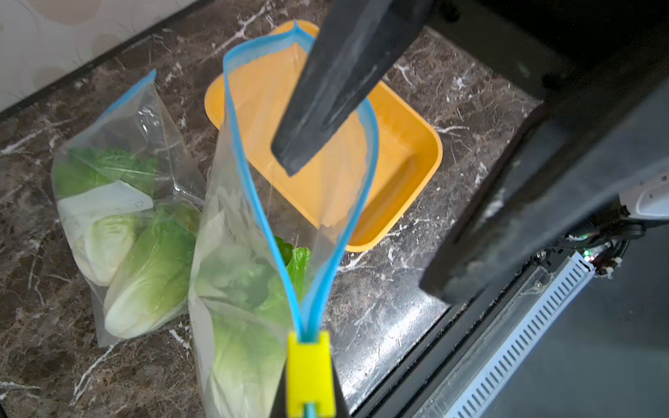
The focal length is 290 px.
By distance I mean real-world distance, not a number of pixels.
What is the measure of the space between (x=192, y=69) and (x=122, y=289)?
384 mm

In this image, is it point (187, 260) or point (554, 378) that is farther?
point (554, 378)

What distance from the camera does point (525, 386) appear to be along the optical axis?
49.9 cm

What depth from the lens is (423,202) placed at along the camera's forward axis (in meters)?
0.541

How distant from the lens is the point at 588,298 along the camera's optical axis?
21.57 inches

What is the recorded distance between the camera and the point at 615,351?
0.536 m

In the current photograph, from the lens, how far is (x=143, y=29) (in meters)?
0.545

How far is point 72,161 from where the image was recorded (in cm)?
34.9

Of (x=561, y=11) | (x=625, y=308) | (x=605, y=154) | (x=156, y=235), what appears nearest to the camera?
(x=605, y=154)

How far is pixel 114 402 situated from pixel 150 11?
2.095 ft

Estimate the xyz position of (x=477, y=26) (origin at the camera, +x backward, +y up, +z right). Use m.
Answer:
(-0.099, 0.056, 0.046)

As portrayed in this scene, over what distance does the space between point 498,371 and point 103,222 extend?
0.612m

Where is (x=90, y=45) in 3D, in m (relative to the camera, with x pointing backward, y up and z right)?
(-0.497, 0.288, -0.458)

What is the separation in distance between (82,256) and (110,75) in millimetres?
328

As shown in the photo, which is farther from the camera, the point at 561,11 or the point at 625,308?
the point at 625,308

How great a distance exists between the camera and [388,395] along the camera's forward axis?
0.466m

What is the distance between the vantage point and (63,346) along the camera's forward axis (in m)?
0.398

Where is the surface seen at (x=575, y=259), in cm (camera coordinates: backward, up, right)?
(-55.6, -8.0, 41.4)

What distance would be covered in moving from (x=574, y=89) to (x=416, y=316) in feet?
1.501

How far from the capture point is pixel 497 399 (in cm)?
48.8

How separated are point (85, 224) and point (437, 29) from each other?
1.418 feet

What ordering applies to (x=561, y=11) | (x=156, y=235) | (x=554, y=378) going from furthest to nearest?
(x=554, y=378)
(x=156, y=235)
(x=561, y=11)
